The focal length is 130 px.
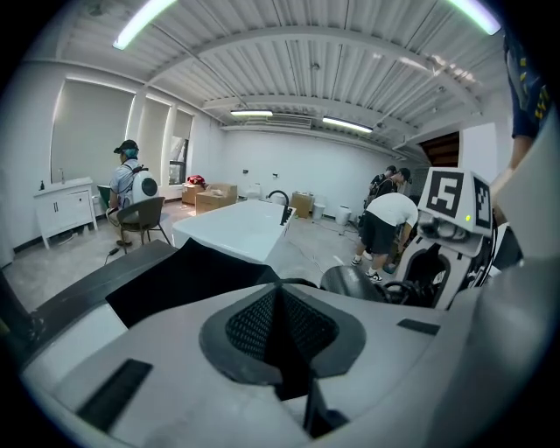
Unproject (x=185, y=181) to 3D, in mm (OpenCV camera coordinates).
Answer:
(-2932, -1254, 3601)

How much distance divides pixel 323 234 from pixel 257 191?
8.520 ft

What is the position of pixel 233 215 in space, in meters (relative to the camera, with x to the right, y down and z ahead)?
(-0.438, -0.051, 1.240)

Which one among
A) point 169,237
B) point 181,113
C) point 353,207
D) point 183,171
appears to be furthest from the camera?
point 353,207

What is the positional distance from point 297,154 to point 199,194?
10.596 ft

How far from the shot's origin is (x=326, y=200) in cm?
422.7

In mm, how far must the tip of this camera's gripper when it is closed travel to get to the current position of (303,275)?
1521

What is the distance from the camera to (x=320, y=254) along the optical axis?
2004 mm

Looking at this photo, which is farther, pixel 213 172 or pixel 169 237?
pixel 213 172

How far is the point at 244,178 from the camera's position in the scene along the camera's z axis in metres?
4.633

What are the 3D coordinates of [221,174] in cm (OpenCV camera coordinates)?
(-220.4, -181.6, 476.6)

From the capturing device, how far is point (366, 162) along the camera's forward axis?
11.762ft

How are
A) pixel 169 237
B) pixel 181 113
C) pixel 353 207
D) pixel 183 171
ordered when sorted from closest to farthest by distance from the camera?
pixel 169 237 → pixel 181 113 → pixel 183 171 → pixel 353 207

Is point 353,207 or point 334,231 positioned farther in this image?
point 353,207

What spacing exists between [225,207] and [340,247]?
6.897ft

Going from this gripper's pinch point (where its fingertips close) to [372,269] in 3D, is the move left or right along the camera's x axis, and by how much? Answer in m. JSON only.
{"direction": "right", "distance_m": 1.287}

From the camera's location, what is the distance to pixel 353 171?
12.357 feet

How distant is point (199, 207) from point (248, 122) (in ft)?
10.956

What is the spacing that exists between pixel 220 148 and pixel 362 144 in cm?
481.8

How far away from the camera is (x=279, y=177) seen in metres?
4.372

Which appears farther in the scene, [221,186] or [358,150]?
[358,150]

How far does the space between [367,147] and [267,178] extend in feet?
11.186

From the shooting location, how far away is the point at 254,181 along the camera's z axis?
4596mm

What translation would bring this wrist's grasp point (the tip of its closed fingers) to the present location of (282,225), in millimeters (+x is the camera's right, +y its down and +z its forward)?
(28, -14, 1081)

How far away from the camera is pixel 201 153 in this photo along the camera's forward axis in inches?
143.16

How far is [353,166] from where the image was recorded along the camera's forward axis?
372.3 centimetres

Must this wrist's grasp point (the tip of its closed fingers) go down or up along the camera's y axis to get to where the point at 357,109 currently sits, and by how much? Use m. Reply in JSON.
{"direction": "up", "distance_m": 2.441}
